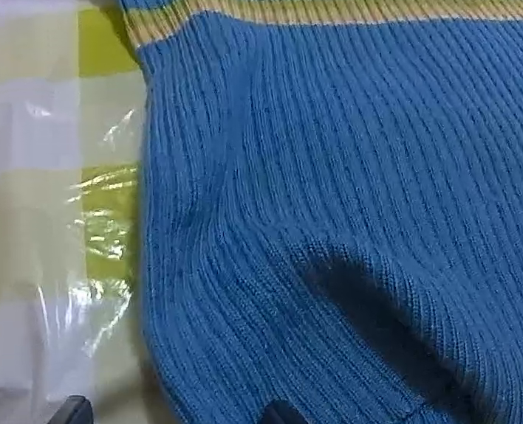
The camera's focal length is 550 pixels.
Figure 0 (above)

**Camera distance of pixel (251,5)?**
10.1 inches.

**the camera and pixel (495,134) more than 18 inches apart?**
Nope.

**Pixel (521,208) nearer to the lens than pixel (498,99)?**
Yep.

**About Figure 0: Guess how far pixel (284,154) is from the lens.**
8.2 inches.

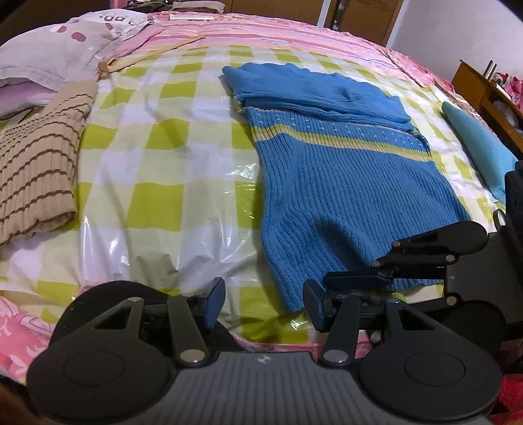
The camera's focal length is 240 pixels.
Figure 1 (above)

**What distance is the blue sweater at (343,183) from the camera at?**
10.3 inches.

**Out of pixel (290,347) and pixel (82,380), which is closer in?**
Pixel (82,380).

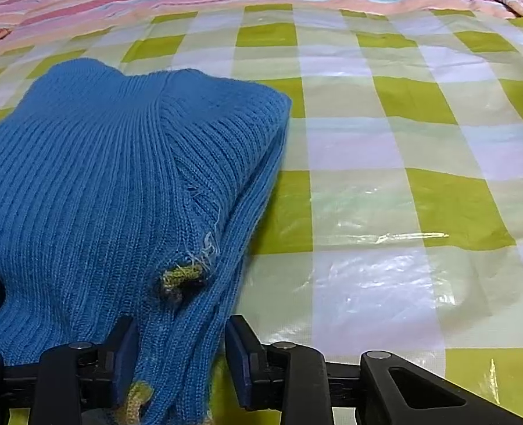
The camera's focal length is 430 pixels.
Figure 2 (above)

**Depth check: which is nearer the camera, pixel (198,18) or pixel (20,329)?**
Pixel (20,329).

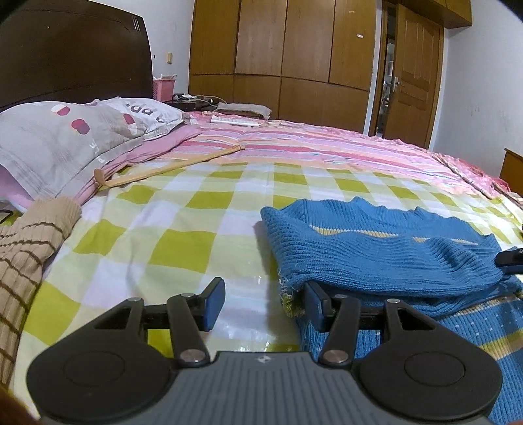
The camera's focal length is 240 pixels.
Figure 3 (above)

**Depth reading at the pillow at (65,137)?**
11.0 inches.

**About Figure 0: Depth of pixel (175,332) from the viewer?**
6.4 inches.

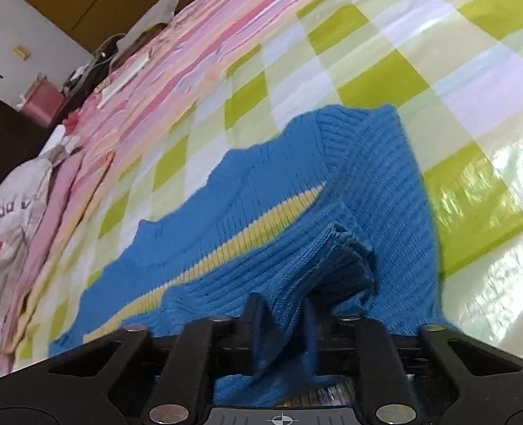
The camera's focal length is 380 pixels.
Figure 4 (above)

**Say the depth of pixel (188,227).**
11.8 inches.

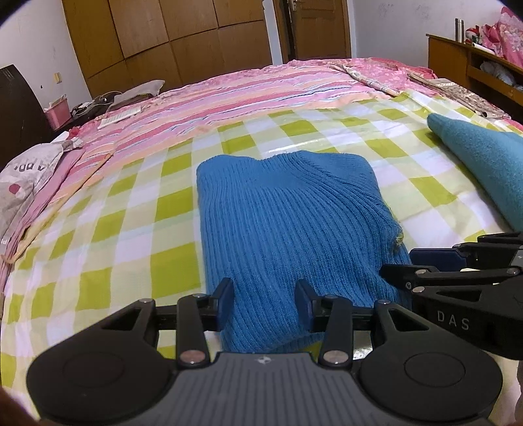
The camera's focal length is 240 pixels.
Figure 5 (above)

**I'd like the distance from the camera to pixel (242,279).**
6.8 inches.

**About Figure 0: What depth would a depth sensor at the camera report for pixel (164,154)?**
7.3 inches.

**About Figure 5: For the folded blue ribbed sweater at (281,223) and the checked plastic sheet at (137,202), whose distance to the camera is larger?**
The checked plastic sheet.

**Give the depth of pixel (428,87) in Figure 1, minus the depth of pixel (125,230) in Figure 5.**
13.5 inches.

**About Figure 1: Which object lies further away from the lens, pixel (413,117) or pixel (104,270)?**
Pixel (413,117).

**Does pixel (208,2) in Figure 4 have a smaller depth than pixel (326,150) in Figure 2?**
Nope.

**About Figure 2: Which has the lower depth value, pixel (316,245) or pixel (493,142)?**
Pixel (316,245).

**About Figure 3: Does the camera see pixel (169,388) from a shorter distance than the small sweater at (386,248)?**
Yep.

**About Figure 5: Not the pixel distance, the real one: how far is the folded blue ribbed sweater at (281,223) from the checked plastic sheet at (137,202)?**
10.0 inches.

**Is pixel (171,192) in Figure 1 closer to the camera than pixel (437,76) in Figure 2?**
Yep.

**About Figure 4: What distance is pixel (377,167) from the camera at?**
7.2 inches.

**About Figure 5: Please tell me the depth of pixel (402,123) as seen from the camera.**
15.3 inches.

